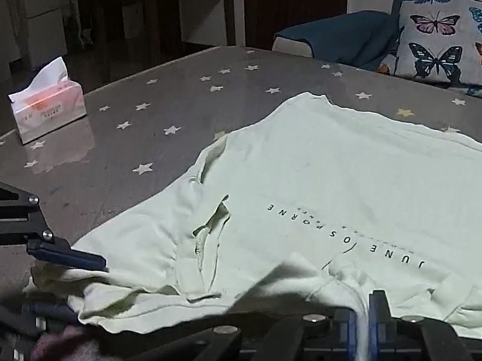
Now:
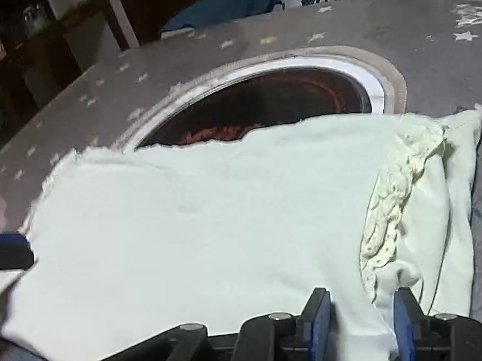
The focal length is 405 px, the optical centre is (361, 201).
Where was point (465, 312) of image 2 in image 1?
out of view
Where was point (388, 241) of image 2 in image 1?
out of view
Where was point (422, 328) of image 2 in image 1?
on the gripper
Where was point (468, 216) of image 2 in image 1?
out of view
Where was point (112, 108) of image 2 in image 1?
[239, 108]
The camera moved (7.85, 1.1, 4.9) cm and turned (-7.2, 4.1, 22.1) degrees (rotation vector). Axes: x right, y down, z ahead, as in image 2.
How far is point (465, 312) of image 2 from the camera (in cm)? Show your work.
In image 1: out of view, so can't triangulate
Depth ≈ 16.4 cm
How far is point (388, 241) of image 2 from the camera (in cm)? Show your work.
In image 1: out of view, so can't triangulate
Depth ≈ 17.5 cm
